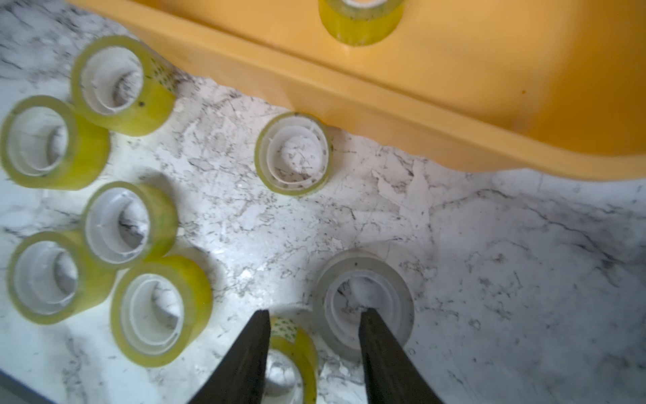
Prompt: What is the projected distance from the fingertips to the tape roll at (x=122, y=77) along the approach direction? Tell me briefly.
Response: Roughly 9.4 cm.

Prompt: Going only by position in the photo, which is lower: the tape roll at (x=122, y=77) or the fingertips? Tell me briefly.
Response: The fingertips are lower in the photo.

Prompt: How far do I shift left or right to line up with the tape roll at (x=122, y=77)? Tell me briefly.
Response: Probably 12.3 cm to the left.

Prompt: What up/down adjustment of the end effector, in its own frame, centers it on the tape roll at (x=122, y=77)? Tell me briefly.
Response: Roughly 8.8 cm up.

